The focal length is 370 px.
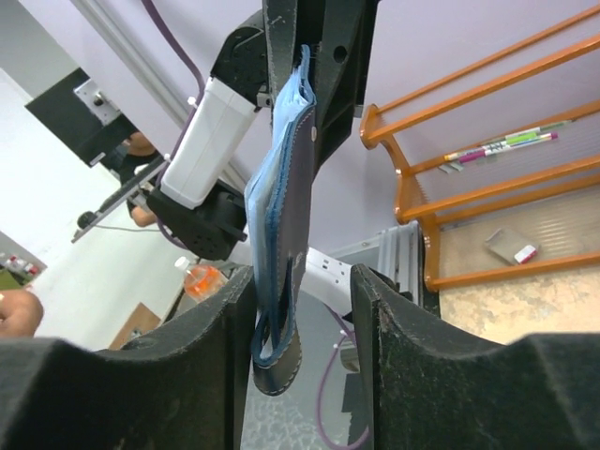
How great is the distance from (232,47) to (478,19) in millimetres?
407

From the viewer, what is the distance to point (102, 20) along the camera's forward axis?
628 mm

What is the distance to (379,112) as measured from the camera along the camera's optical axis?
2.035 feet

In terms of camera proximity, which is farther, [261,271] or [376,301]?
[261,271]

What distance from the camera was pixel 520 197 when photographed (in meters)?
0.672

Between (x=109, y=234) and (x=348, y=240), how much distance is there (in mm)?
2449

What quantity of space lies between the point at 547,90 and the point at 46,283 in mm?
2786

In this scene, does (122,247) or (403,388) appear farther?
(122,247)

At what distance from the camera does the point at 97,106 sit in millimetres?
1081

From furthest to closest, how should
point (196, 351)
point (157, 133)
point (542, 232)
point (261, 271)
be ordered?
point (157, 133) > point (542, 232) > point (261, 271) > point (196, 351)

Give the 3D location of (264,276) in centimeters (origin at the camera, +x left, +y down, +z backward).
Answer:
(1.4, 1.5, -12.3)

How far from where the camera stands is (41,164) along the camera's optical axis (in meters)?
2.523

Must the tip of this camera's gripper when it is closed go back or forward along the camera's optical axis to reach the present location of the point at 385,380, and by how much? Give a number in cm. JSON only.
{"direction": "back", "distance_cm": 6.0}

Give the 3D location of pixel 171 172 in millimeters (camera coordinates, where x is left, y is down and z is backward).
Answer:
(157, -67, -427)

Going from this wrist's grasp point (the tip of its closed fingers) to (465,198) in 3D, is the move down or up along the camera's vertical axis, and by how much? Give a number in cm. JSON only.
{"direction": "up", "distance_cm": 6.3}

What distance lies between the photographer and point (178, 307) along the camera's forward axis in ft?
9.950

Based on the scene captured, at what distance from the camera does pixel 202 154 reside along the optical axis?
0.405 m

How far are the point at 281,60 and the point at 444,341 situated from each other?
194mm

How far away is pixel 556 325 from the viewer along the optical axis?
19.81 inches

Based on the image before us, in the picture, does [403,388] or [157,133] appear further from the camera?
[157,133]

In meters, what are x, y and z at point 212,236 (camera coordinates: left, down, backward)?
(0.120, 0.009, -0.472)

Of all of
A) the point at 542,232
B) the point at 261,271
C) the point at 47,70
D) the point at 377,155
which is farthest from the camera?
the point at 47,70

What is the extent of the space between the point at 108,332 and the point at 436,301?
2.578 meters

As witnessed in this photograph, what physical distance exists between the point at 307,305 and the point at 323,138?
2.080 feet

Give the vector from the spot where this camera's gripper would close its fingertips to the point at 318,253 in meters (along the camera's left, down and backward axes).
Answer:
(-0.019, 0.019, -0.392)

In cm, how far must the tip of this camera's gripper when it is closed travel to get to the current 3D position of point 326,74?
12.6

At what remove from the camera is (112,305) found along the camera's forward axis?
2.639 metres
